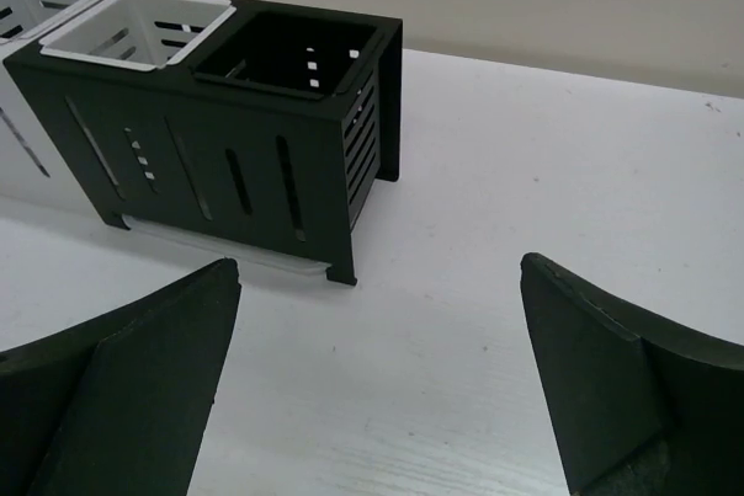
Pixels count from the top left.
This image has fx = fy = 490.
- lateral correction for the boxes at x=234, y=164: left
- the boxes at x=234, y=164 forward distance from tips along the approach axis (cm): 10.0
